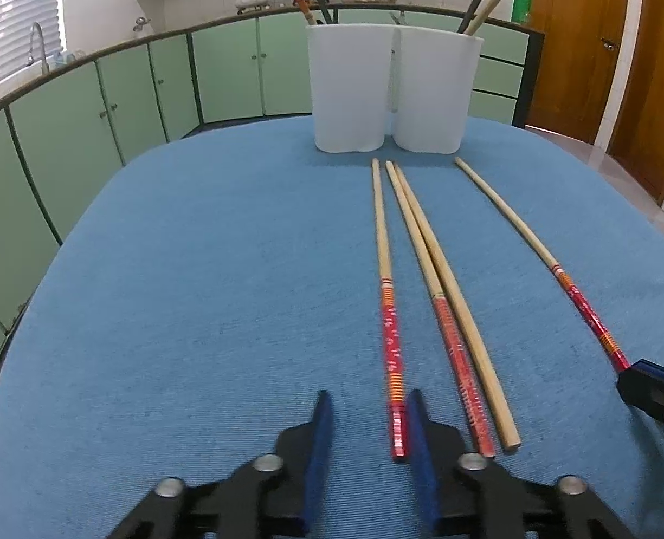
Find the blue tablecloth. Give the pixel, then the depth in meters.
[180, 298], 0.171 m
Work out how far the surface at [191, 89] is from the surface at [621, 510].
Around 2.432 m
distance camera the surface at [465, 210]
Around 0.222 m
Does the surface at [362, 49] appear closer to the camera than the red-ended chopstick at [451, 336] in this picture?
No
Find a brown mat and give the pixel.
Not in view
Can you tell how far the white two-cup holder is from the camera?
Around 0.264 m
